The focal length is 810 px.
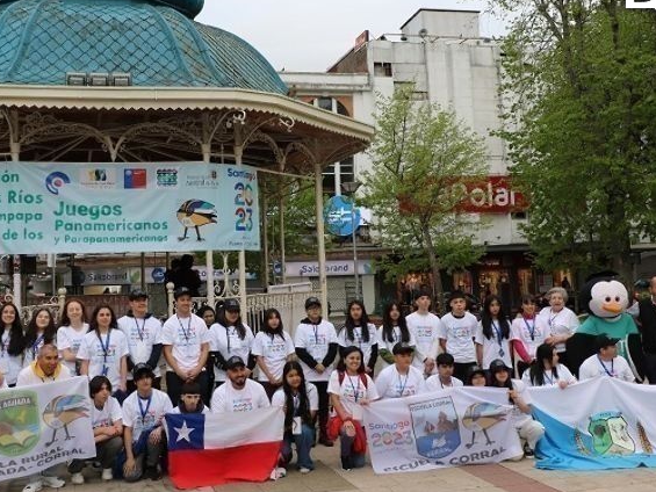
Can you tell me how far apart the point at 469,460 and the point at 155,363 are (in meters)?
4.02

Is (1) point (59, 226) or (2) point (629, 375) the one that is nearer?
(2) point (629, 375)

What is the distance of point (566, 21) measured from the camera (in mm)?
24822

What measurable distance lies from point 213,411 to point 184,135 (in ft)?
20.1

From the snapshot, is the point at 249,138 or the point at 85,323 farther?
the point at 249,138

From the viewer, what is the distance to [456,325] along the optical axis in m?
10.9

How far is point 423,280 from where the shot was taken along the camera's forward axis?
136 feet

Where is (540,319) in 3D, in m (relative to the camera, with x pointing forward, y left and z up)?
(11.15, -2.89, -1.00)

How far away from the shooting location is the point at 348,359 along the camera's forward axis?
9.53 m

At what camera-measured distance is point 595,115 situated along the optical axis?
23.3 m

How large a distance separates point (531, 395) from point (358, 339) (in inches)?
94.5

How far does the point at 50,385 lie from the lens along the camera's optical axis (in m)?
8.75

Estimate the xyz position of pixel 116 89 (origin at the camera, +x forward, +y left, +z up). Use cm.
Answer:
(1230, 324, 240)

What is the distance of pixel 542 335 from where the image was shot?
11127mm

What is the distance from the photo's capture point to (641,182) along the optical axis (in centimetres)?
2244

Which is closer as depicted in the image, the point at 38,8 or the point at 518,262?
the point at 38,8

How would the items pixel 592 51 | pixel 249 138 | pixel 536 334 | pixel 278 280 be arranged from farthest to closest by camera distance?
pixel 278 280
pixel 592 51
pixel 249 138
pixel 536 334

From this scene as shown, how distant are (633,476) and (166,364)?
5830 mm

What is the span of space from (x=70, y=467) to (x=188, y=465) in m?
1.39

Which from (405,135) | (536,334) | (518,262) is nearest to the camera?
(536,334)

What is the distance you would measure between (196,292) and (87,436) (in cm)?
722

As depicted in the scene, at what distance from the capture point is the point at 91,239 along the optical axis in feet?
42.3

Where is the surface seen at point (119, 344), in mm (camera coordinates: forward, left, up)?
(9784, 2535, -1189)
